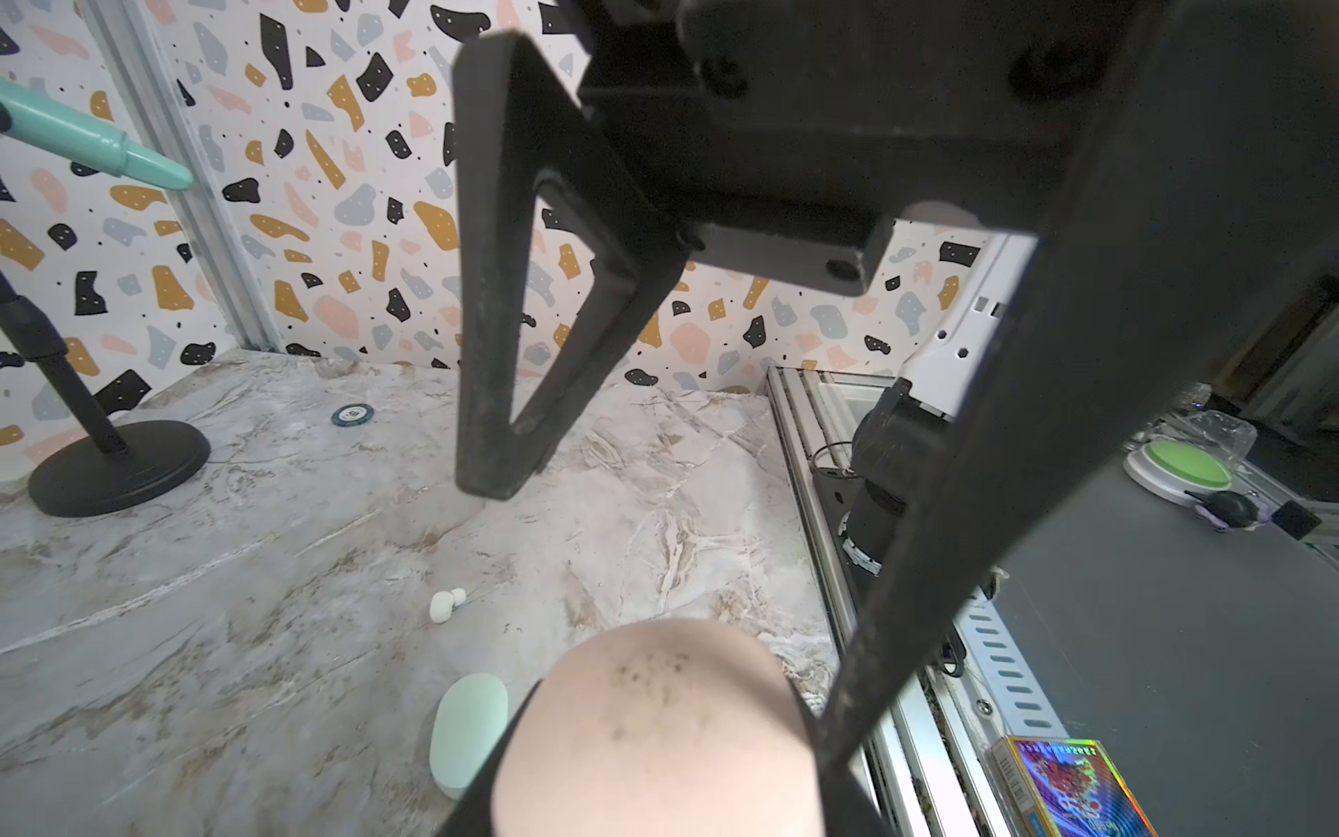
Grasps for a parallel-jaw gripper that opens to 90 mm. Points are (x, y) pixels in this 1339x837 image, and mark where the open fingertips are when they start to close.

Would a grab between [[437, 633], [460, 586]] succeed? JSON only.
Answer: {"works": true}

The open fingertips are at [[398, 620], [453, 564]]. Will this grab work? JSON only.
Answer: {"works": false, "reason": "misses"}

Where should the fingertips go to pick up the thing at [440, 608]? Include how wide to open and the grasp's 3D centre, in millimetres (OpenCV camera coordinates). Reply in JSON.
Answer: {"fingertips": [[425, 600], [467, 615]], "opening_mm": 36, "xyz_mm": [-159, 115, 349]}

